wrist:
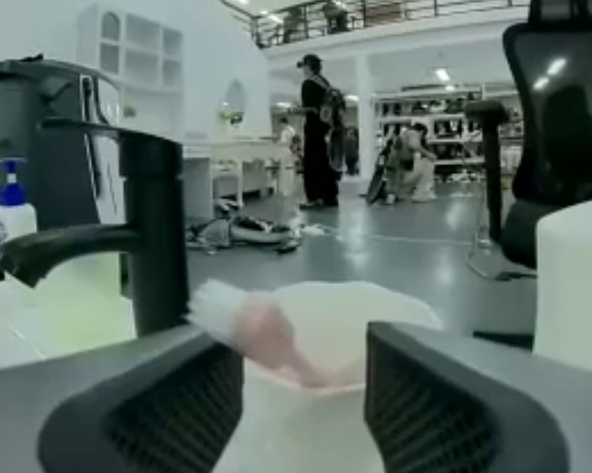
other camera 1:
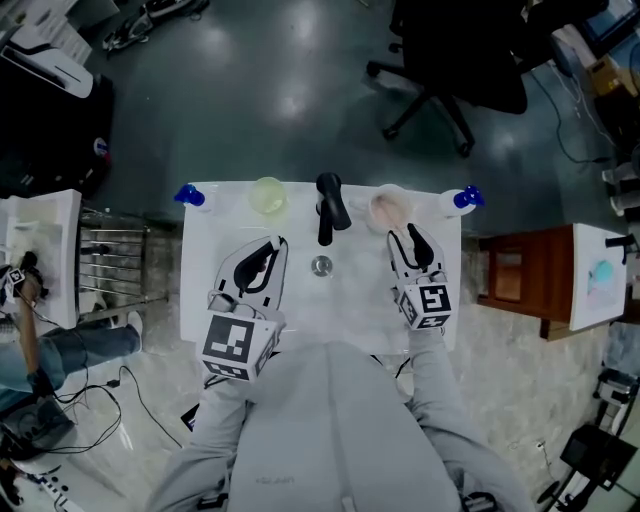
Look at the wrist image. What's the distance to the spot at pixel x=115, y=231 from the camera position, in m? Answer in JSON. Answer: {"estimate_m": 0.20}
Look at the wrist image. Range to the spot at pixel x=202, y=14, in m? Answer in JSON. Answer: {"estimate_m": 3.24}
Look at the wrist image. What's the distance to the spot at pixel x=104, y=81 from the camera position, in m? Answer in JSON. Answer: {"estimate_m": 1.40}
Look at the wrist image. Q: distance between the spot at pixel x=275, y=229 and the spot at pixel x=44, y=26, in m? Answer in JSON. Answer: {"estimate_m": 2.27}
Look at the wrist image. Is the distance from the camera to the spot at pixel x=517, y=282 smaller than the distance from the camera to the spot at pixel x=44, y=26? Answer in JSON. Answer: {"estimate": true}
